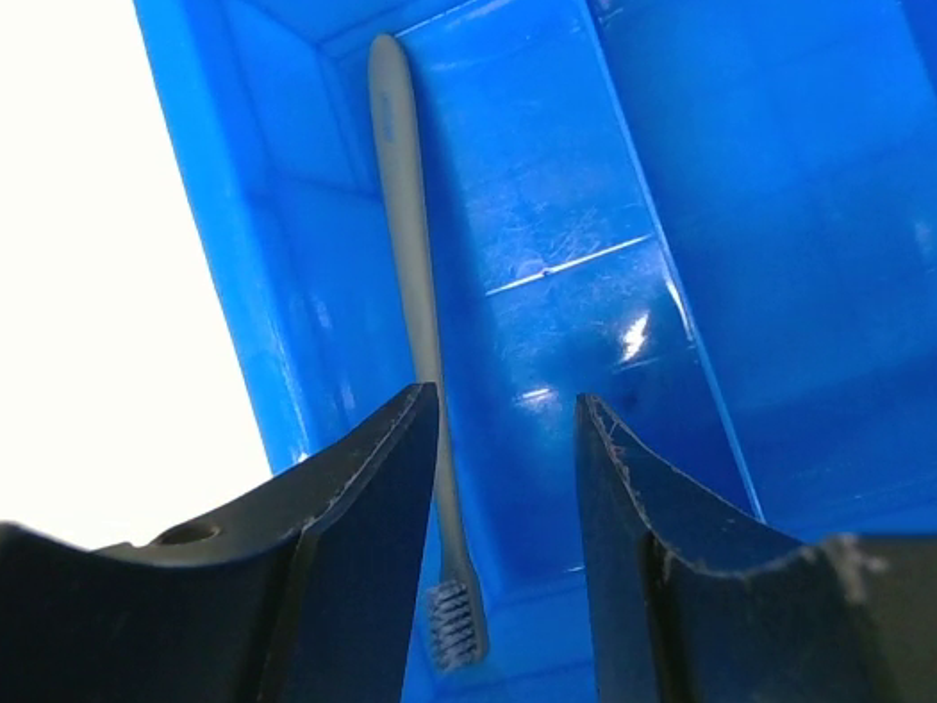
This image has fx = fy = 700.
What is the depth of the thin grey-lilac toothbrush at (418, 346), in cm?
19.7
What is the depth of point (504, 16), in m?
0.216
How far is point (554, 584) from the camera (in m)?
0.212
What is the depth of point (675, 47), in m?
0.206
